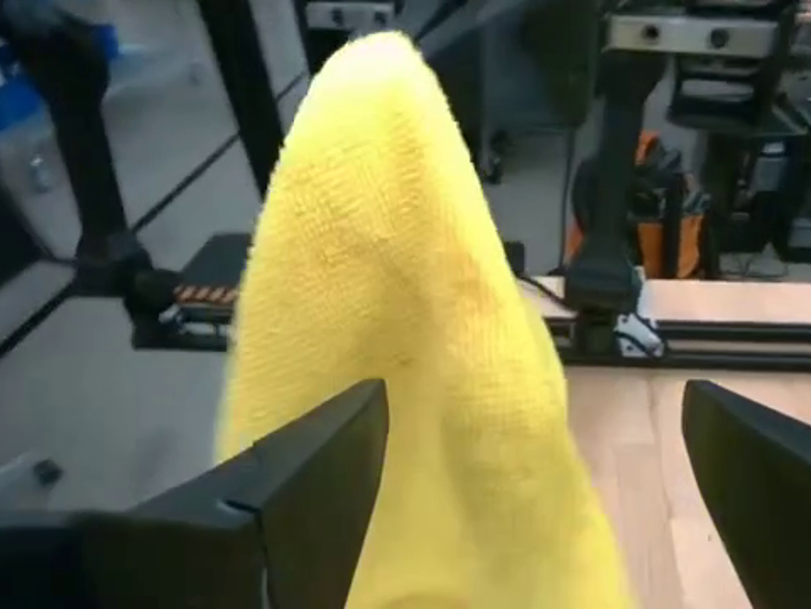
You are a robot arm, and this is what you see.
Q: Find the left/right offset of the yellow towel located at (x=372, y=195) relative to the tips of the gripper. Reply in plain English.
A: The TCP must translate sideways to align with the yellow towel, by 3.5 centimetres left.
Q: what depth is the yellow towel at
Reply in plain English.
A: From where the picture was taken, the yellow towel is about 11.9 centimetres away.
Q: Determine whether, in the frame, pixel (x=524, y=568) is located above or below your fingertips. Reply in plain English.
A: Pixel (x=524, y=568) appears below the fingertips in the frame.
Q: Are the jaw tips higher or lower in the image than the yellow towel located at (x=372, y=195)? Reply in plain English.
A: In the image, the jaw tips appear lower than the yellow towel located at (x=372, y=195).
